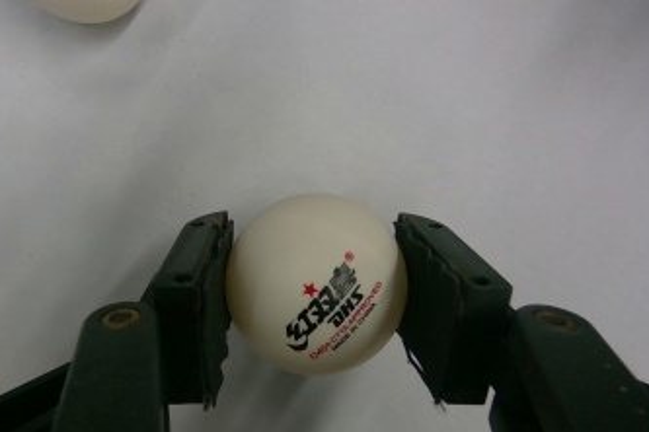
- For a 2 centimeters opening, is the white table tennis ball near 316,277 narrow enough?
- no
